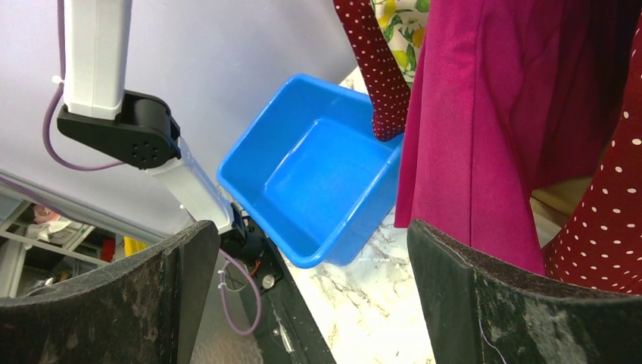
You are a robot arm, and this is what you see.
Along the tool's pointing axis, how far past the tip is the magenta garment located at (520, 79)? Use a full sentence. -> Measured along the approach axis, the fingertips are short of the magenta garment by 0.106 meters.
Is the magenta garment to the gripper's left or to its right? Use a full sentence. -> Relative to my fingers, the magenta garment is on my right.
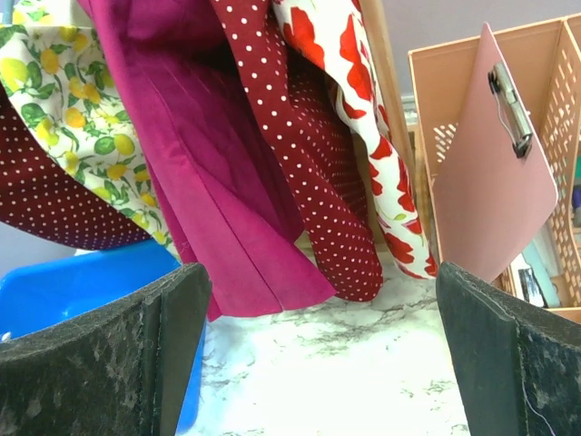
Along the tool's pointing axis, how far past the tip is the magenta garment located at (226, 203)? Use a full sentence. -> Measured along the approach axis, the fingertips are short of the magenta garment by 0.153 meters.
Is the magenta garment to the gripper's left or to its right? Use a full sentence. -> Relative to my fingers, the magenta garment is on my left.
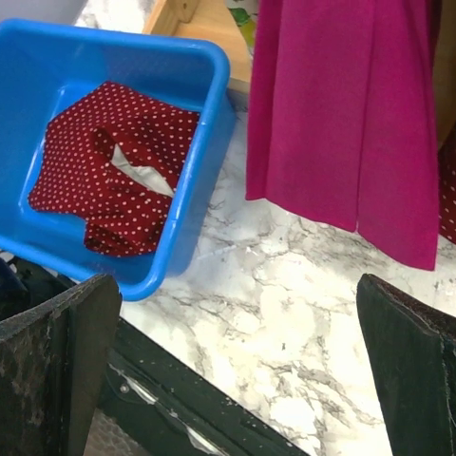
Along the tool's pointing axis, how far past the tip is the magenta garment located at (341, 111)? Use a full sentence. -> Measured along the approach axis, the fingertips are short of the magenta garment by 0.105 meters.
Is the magenta garment to the gripper's left or to its right? Use a full sentence. -> Relative to my fingers, the magenta garment is on my right.
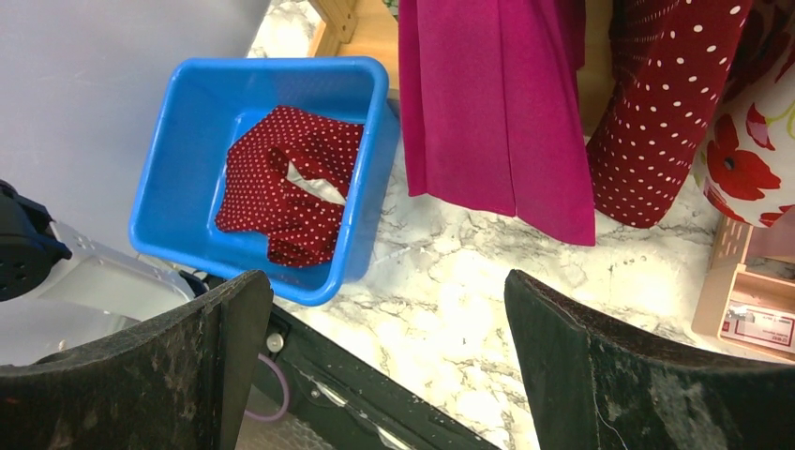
Along the tool's pointing axis, how far past the tip is the magenta garment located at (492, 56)? Use a full sentence. -> Measured along the approach axis, the fingertips are short of the magenta garment by 0.116 meters.
Is the magenta garment to the gripper's left or to its right? Use a full sentence. -> Relative to my fingers, the magenta garment is on my right.
